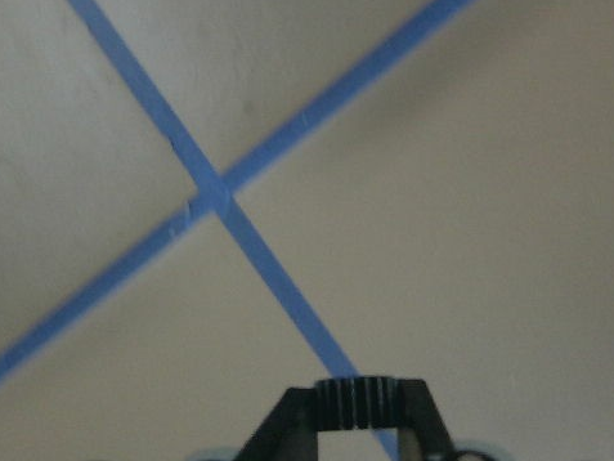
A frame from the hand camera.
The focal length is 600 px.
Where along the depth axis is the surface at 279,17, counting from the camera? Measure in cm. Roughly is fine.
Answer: Maybe 24 cm.
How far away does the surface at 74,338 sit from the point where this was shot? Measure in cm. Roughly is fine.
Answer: About 27 cm from the camera.
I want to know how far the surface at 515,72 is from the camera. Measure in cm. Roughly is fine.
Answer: About 22 cm from the camera.
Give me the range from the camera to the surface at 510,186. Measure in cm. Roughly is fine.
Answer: I'd estimate 23 cm.
